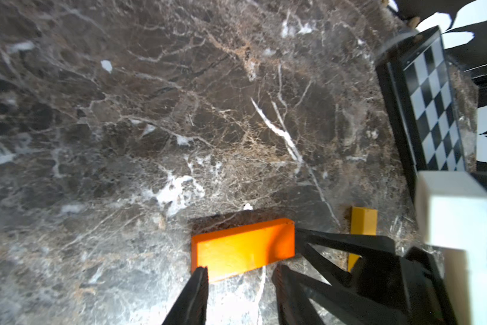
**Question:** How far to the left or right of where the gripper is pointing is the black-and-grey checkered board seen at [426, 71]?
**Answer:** 0.258m to the right

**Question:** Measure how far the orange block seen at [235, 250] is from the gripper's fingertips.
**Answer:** about 0.053m

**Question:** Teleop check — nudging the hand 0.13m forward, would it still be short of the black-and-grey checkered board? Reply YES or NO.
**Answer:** YES

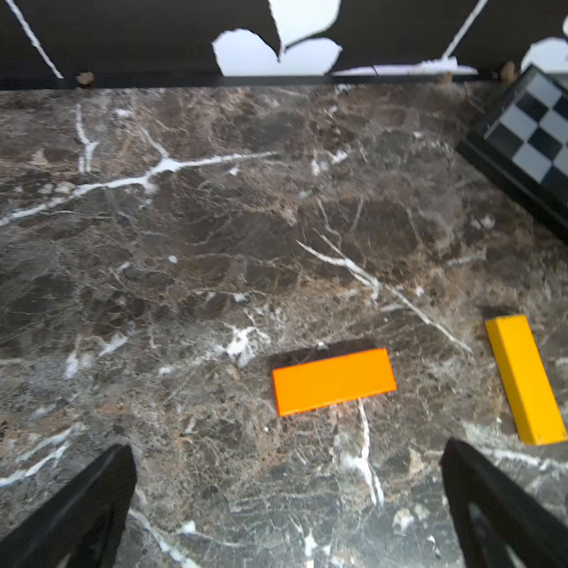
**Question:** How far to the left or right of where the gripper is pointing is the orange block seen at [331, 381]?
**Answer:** 0.034m to the right

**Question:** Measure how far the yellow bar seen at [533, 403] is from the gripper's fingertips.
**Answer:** about 0.247m

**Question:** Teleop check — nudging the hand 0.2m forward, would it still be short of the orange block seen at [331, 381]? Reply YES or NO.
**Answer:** NO

